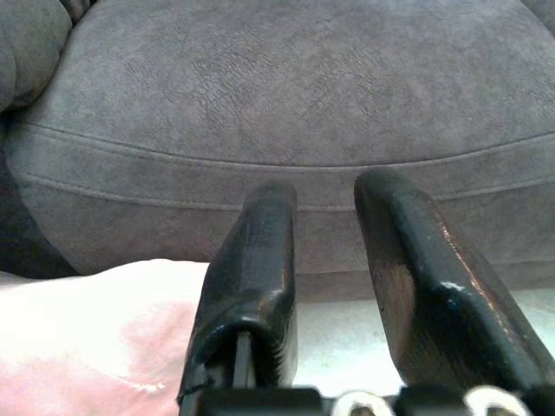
**From this vantage point, how far off is point x=312, y=189 in cm? Reply in plain English.**
28.9 centimeters or so.

**Say the depth of point x=272, y=20. Give it in cm. Reply in plain English.**
I'd say 30.3 centimeters.

**Find the depth of point x=128, y=264. Give it in cm. Reply in plain English.**
Roughly 29.5 centimeters.

